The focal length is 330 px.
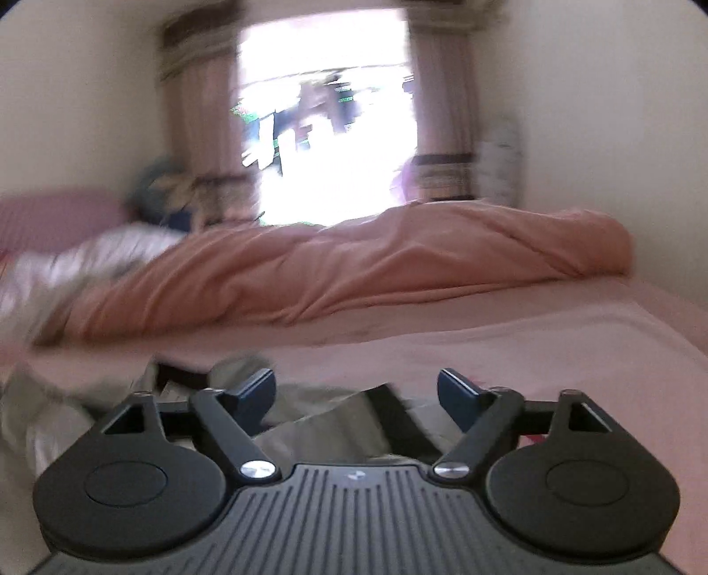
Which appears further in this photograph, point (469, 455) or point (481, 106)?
point (481, 106)

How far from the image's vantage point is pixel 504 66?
1884mm

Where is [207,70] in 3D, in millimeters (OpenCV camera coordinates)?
(-1185, -1815, 2001)

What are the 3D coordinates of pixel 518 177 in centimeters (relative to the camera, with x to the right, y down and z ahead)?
(121.8, -89.4, 215.5)

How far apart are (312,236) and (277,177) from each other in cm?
248.9

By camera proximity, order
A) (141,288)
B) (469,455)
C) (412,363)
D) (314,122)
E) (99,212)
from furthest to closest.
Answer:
(314,122)
(99,212)
(141,288)
(412,363)
(469,455)

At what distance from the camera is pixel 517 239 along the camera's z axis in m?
0.667

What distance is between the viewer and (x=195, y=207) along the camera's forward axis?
222.9 cm

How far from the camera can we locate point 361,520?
4.4cm

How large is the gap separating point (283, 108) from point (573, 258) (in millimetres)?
3037

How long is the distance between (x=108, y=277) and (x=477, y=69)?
3.072 meters

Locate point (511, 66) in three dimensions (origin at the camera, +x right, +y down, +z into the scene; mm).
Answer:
(1140, -1683, 1785)

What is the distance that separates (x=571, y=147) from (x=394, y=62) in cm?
196.6

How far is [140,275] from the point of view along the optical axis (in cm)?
61.2

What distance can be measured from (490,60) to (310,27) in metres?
1.636

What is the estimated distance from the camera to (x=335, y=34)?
2.362 metres

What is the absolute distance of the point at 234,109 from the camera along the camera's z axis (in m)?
2.144

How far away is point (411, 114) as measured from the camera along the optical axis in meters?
2.354

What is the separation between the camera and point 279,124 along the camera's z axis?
2.876m

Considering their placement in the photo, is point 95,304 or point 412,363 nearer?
point 412,363

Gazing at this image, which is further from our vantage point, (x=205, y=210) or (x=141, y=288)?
(x=205, y=210)

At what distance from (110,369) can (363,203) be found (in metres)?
2.832

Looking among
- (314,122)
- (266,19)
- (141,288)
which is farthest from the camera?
(314,122)
